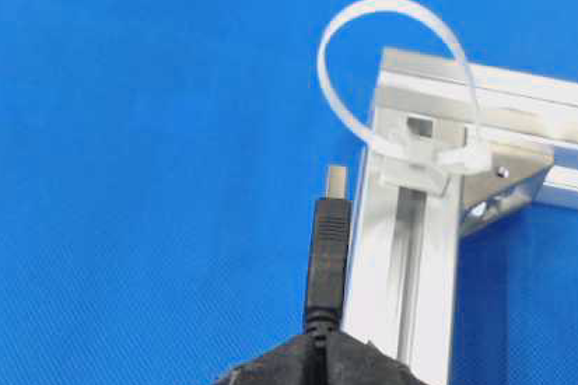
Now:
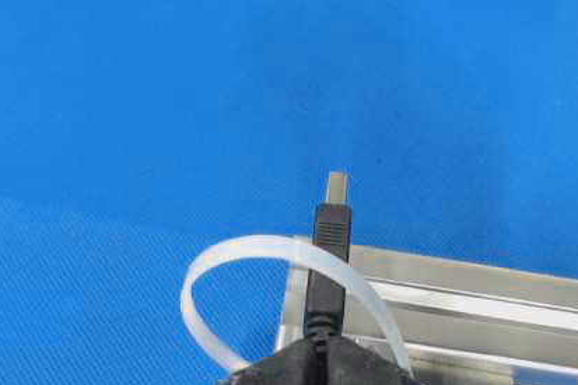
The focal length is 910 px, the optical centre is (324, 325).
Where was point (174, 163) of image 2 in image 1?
[280, 8]
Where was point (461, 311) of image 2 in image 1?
[514, 105]
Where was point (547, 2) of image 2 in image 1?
out of view
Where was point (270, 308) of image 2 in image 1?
[360, 116]
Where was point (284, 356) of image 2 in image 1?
on the gripper
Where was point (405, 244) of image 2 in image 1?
hidden
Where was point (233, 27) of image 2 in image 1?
out of view
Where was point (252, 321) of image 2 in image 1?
hidden
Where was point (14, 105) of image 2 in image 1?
out of view
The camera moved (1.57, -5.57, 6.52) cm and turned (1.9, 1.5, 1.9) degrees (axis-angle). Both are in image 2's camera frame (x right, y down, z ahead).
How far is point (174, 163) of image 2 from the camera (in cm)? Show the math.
In image 1: (280, 8)
Lens distortion: small
Corrected for the turn = (280, 8) rotated by (-1.9, -1.5, -1.9) degrees = (247, 43)
Parallax in y = 43 − 163 = -120 px
Pixels from centre = 43 − 325 = -282 px
Depth = (focal length × move down − pixels from centre × move ahead) / parallax = (910 × (-5.57) − (-282) × 6.52) / (-120) = (-5068.7 − (-1838.64)) / (-120) = -3230.06 / (-120) = 26.9 cm
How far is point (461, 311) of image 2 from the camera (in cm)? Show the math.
In image 1: (514, 105)
Lens distortion: small
Corrected for the turn = (514, 105) rotated by (-1.9, -1.5, -1.9) degrees = (481, 132)
Parallax in y = 132 − 311 = -179 px
Pixels from centre = 132 − 325 = -193 px
Depth = (focal length × move down − pixels from centre × move ahead) / parallax = (910 × (-5.57) − (-193) × 6.52) / (-179) = (-5068.7 − (-1258.36)) / (-179) = -3810.34 / (-179) = 21.3 cm
